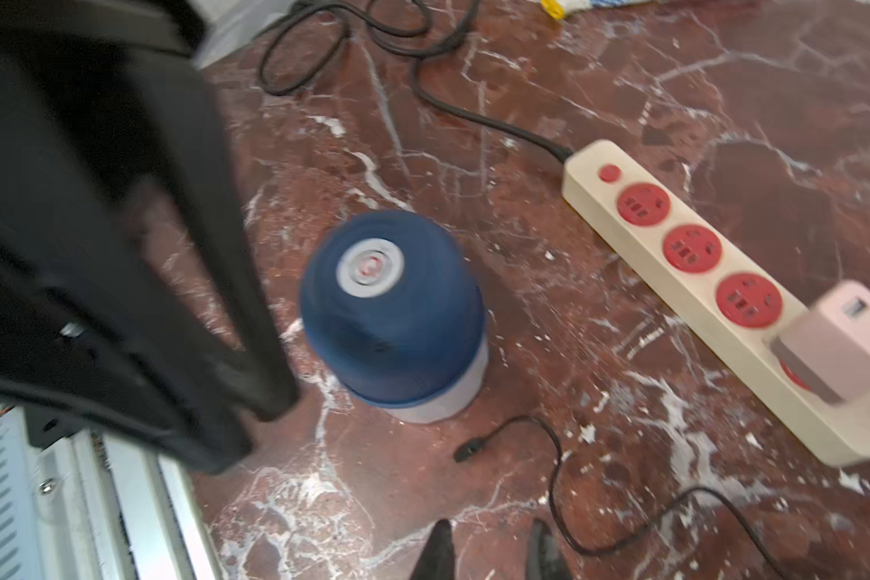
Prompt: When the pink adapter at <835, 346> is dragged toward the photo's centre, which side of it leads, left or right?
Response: left

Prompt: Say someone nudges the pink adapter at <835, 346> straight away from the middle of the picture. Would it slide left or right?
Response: right

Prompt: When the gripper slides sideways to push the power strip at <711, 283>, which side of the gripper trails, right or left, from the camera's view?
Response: left

